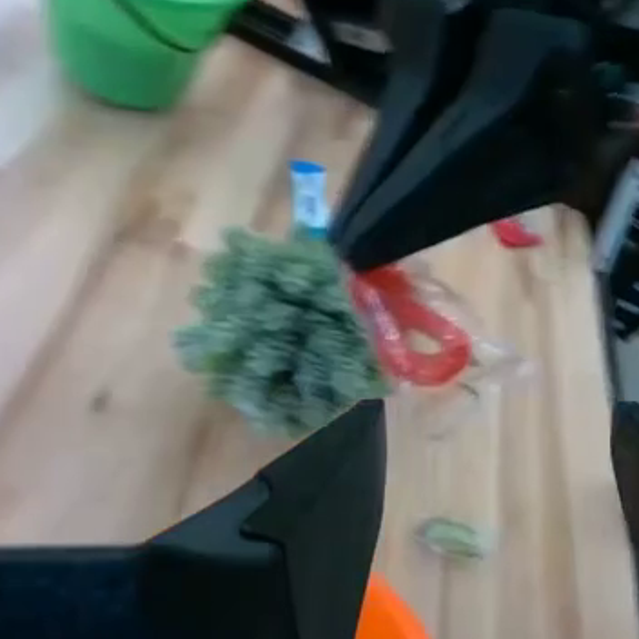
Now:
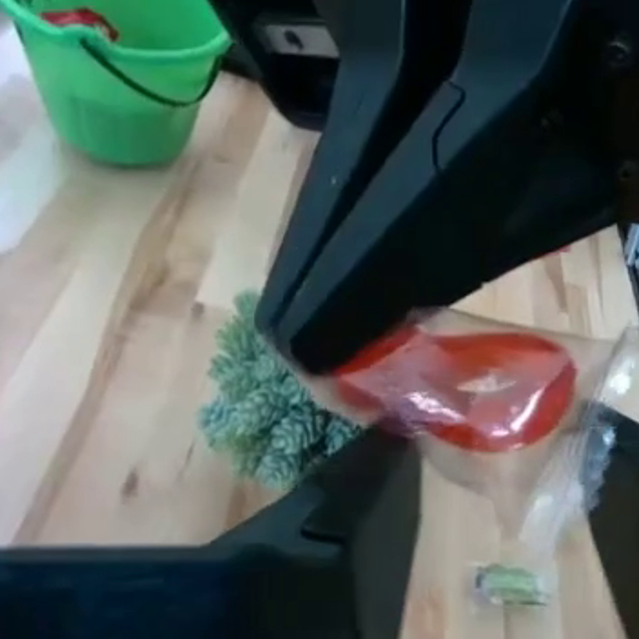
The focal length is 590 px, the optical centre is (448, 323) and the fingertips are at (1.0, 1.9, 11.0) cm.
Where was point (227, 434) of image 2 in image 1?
[203, 351]
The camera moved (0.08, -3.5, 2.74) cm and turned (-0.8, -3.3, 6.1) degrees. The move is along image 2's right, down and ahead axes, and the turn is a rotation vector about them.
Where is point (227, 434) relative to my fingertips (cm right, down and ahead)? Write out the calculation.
In image 1: (203, 351)
Lens distortion: small
Corrected for the turn = (203, 351) rotated by (0.8, 3.3, -6.1) degrees = (246, 366)
Disparity in y = 366 - 434 = -68 px
Pixels from centre = 366 - 323 = 43 px
Depth = (focal length × move down - pixels from centre × move ahead) / disparity = (590 × (-3.5) - 43 × 2.74) / (-68) = (-2065 - 117.82) / (-68) = -2182.82 / (-68) = 32.1 cm
Right of the camera = (x - centre x) × depth / focal length = (227 - 448) × 32.1 / 590 = -12.0 cm
Down from the camera = (y - centre y) × depth / focal length = (434 - 323) × 32.1 / 590 = 6.0 cm
Offset = (right, down, depth) - fingertips = (-12.0, 6.0, 32.1) - (1.0, 1.9, 11.0) = (-13.0, 4.1, 21.1) cm
Is that point where the fingertips would close? no
